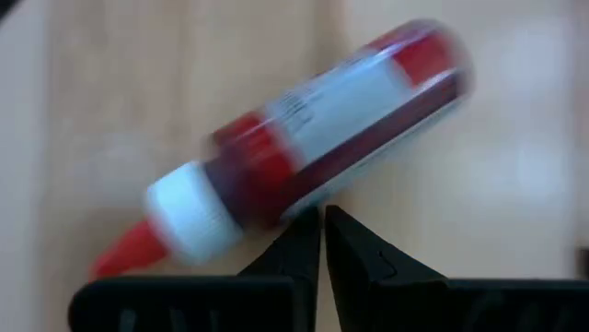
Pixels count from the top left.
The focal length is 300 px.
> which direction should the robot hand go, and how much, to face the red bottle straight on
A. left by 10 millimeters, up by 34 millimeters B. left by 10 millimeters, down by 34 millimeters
A
